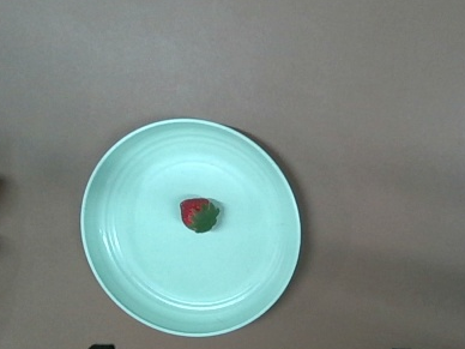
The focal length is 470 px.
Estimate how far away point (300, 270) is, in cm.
43.6
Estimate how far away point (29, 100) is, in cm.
42.8
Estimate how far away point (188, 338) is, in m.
0.458
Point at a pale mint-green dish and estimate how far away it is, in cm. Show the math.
Position in the image: (187, 283)
Edge pixels: (111, 148), (269, 306)
Span in the image = √((269 - 111)² + (306 - 148)²) = 223 px
Physical span ≈ 19.8 cm
Depth = focal length · physical span / span in the image = 470 · 19.8 / 223 = 41.7 cm
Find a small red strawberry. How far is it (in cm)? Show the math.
Position in the image: (200, 212)
Edge pixels: (181, 215), (217, 215)
Span in the image = 217 - 181 = 36 px
Physical span ≈ 3.1 cm
Depth = focal length · physical span / span in the image = 470 · 3.1 / 36 = 40.5 cm
